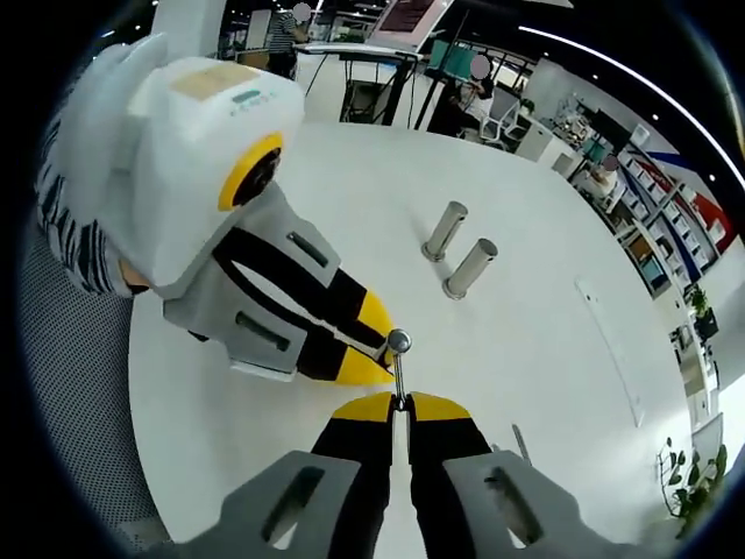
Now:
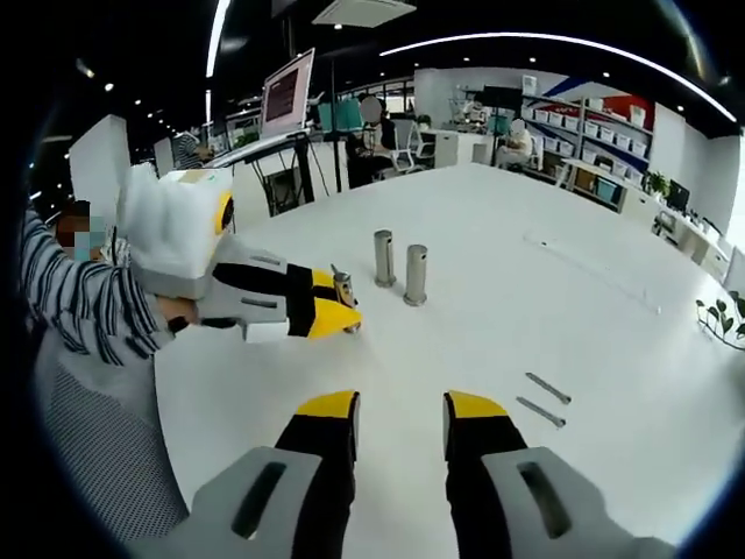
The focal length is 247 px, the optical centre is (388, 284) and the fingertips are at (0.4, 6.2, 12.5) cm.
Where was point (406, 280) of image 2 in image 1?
[457, 267]
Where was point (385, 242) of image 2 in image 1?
[457, 218]
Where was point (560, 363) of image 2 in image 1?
[541, 427]
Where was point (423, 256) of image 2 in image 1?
[490, 258]
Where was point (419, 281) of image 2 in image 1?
[470, 276]
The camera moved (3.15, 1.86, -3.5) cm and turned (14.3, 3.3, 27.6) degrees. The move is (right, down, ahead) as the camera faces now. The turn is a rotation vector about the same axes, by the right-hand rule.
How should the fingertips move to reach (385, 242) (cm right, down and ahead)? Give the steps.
In image 1: (457, 218)
Lens distortion: small
Corrected for the turn = (457, 218) rotated by (-14.3, -3.3, -27.6) degrees = (418, 260)
Shift in x = 418 - 385 = 33 px
Pixels from centre = 418 - 388 = 30 px
Depth = (focal length * move right - pixels from centre * move ahead) / shift = (247 * 3.15 - 30 * (-3.5)) / 33 = (778.05 - (-105)) / 33 = 883.05 / 33 = 26.8 cm
Right of the camera = (x - centre x) * depth / focal length = (385 - 388) * 26.8 / 247 = -0.3 cm
Down from the camera = (y - centre y) * depth / focal length = (242 - 284) * 26.8 / 247 = -4.6 cm
Offset = (right, down, depth) - fingertips = (-0.3, -4.6, 26.8) - (0.4, 6.2, 12.5) = (-0.7, -10.8, 14.3) cm
Between the fingers? no
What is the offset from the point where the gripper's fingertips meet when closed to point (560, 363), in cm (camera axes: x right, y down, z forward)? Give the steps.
In image 1: (541, 427)
Lens distortion: too large to triangulate
Estimated depth: about 18.9 cm
Right of the camera: about 16.8 cm
Down from the camera: about 7.7 cm
Offset = (right, down, depth) - fingertips = (16.8, 7.7, 18.9) - (0.4, 6.2, 12.5) = (16.4, 1.5, 6.4) cm
Between the fingers? no
